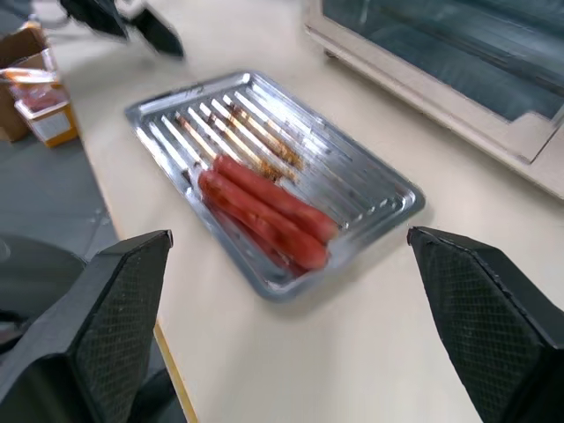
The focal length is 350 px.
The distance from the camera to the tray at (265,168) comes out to 0.284 meters.
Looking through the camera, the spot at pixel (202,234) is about 0.236 meters away.
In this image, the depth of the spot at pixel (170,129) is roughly 0.319 meters.
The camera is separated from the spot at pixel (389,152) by 0.293 meters.
